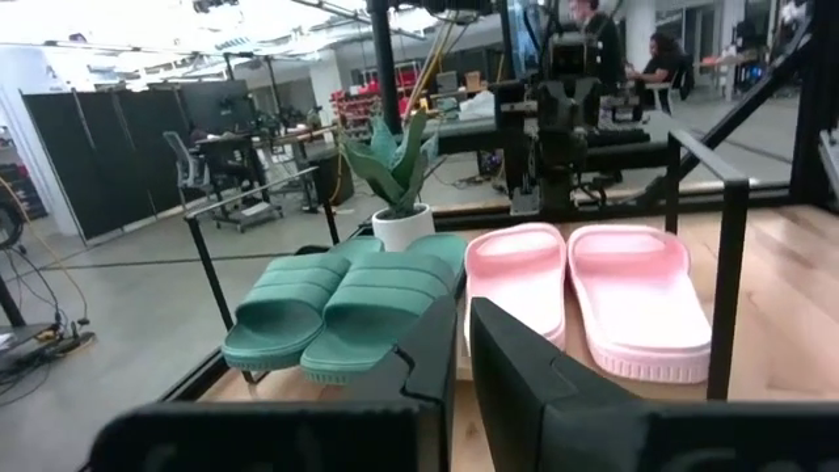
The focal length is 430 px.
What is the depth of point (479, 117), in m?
1.385
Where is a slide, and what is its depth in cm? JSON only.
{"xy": [648, 328], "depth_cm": 31.3}
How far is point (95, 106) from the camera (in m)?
4.287
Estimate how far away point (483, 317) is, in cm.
9.1
